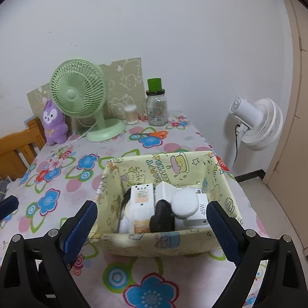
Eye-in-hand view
> Say the depth of the yellow cartoon-print box at pixel (152, 244). I need it in millimeters. No need to be exact. Number only.
139
> Which of the point at (147, 283) and the point at (204, 159) is the camera farther from?
point at (204, 159)
> Tell me which of the point at (120, 108) and the point at (61, 208) sits nearer to the lens.
point at (61, 208)
